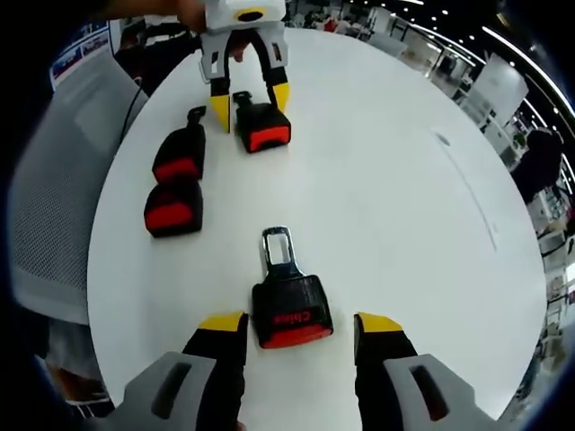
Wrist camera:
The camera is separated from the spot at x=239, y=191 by 18.0 centimetres.
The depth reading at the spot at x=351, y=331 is 13.7 centimetres.
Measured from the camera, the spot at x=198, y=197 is 14.9 centimetres away.
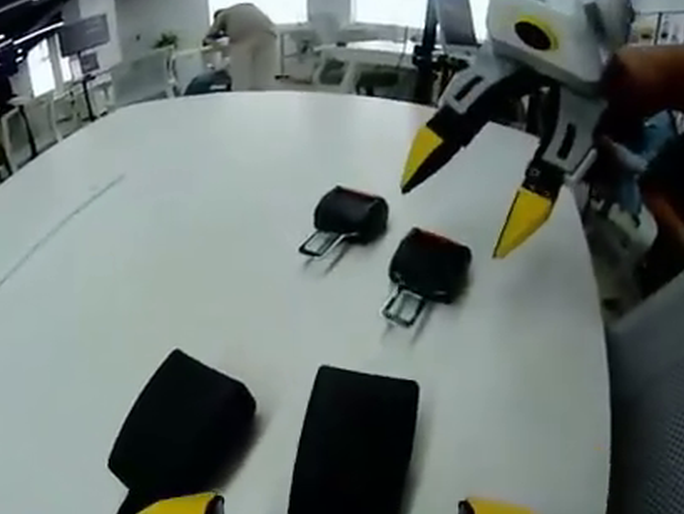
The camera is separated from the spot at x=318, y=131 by 49.6 centimetres.
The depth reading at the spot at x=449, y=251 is 24.1 centimetres.
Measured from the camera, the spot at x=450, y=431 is 16.8 centimetres away.
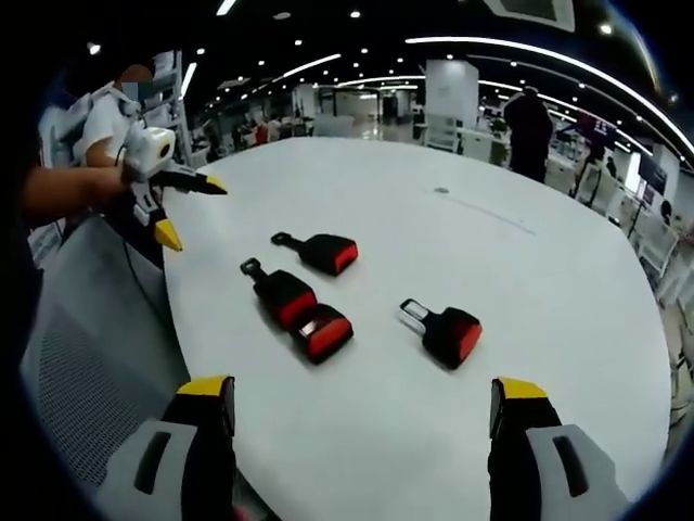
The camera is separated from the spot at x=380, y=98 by 505.6 centimetres.
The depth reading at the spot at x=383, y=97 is 501.1 centimetres.
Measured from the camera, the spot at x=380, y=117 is 523.6 centimetres away.
